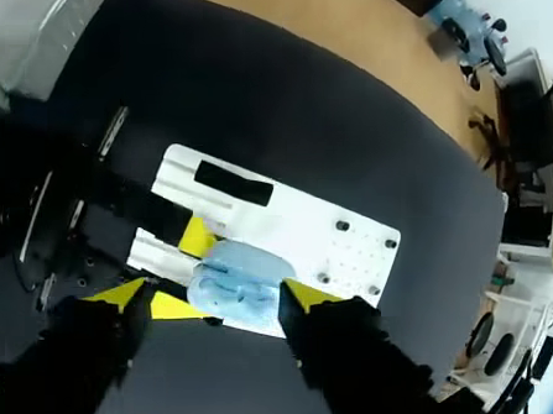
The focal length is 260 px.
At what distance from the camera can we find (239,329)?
26.0 cm

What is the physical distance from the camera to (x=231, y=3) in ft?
3.231

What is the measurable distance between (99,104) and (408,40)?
181.4 cm

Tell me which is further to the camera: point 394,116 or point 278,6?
point 278,6

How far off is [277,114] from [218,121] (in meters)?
0.064

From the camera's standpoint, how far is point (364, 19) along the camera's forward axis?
120.0 cm

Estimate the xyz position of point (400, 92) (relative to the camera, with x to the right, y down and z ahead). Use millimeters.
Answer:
(723, -614, 1254)

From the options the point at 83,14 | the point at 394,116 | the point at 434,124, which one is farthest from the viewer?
the point at 434,124

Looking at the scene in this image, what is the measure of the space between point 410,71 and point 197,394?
1.724 m

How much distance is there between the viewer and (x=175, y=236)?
0.395ft

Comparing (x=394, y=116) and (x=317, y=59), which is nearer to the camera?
(x=317, y=59)

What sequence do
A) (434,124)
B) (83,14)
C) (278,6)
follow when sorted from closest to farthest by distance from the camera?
(83,14), (434,124), (278,6)

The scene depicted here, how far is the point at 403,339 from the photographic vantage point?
1.107ft

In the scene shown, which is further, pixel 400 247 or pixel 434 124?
pixel 434 124

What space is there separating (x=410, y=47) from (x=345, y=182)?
1.616 meters

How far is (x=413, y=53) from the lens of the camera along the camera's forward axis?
1.304 meters

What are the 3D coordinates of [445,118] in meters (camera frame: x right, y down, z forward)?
(1.130, -0.532, 1.369)

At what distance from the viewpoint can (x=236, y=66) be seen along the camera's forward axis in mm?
254

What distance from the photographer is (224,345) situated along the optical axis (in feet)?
0.842

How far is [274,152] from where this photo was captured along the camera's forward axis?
267 mm

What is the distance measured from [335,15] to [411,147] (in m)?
1.273

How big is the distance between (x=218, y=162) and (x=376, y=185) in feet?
0.629

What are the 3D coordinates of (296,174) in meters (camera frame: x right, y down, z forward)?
(0.021, -0.033, 0.275)
